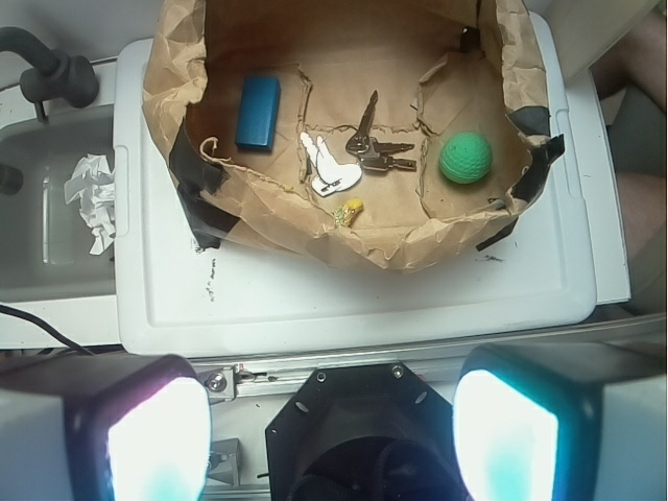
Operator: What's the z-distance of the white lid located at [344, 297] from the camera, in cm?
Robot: About 28cm from the camera.
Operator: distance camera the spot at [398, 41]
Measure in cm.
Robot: Roughly 29cm.
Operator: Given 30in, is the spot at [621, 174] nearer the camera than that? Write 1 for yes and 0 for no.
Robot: 1
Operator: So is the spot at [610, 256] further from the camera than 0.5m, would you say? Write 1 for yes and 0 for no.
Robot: 0
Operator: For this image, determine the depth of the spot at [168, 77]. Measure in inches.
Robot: The spot at [168, 77] sits about 8in away.
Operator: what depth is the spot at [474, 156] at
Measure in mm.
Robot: I'd say 250mm.
